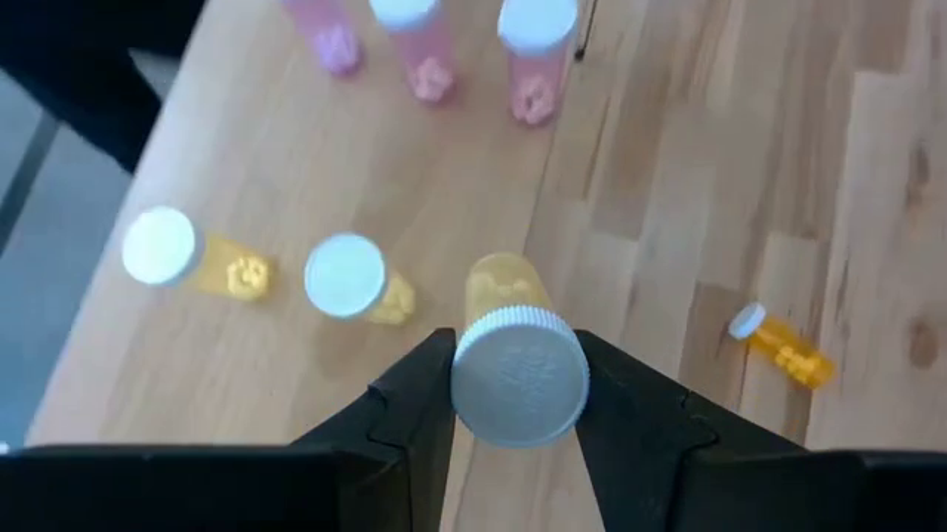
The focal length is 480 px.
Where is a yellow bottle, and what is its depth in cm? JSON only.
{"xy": [767, 333], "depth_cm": 31.4}
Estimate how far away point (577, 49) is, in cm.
38.9
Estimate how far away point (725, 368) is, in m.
0.330
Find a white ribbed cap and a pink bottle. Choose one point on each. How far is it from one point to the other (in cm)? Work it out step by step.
White ribbed cap: at (163, 244), depth ≈ 15.9 cm
Pink bottle: at (406, 27), depth ≈ 17.5 cm
Offset in the image plane ≈ 11.3 cm
Depth offset = 17.5 - 15.9 = 1.6 cm
Distance = sqrt(offset in the image plane^2 + depth offset^2) = sqrt(11.3^2 + 1.6^2) = 11.4 cm
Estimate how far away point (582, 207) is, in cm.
36.3
